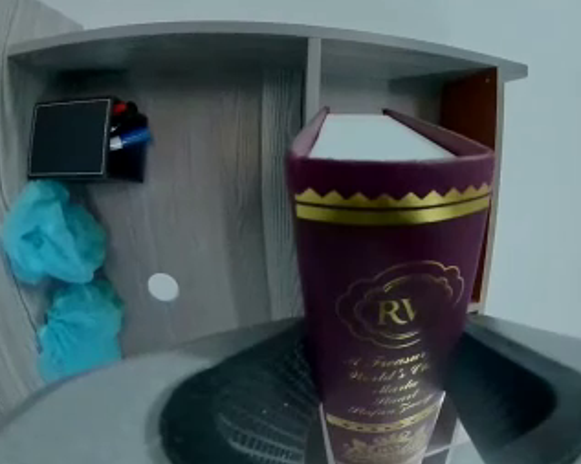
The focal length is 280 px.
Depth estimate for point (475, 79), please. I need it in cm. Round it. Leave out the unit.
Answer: 26
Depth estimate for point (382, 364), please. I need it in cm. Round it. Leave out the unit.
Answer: 8
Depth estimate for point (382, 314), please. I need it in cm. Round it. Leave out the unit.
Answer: 7
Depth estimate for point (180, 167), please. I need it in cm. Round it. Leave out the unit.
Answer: 39
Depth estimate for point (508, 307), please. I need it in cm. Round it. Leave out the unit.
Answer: 49
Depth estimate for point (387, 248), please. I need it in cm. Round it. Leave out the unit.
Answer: 6
